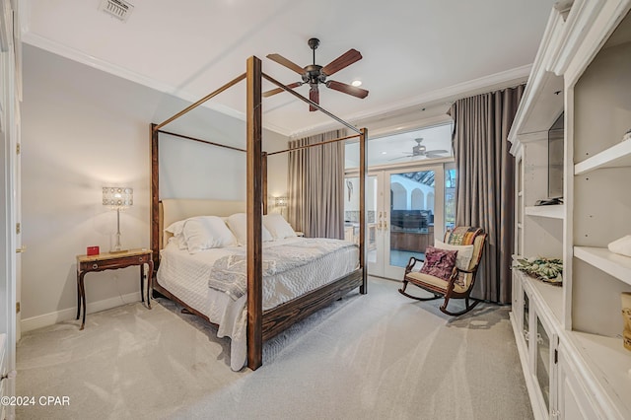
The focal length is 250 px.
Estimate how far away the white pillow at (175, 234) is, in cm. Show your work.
Edges: (181, 220), (181, 249)
Real size ≈ 37.6 cm
Size in the image = 249 - 220 = 29 px
Distance = focal length * real size / size in the image = 250 * 37.6 / 29 = 324.1 cm
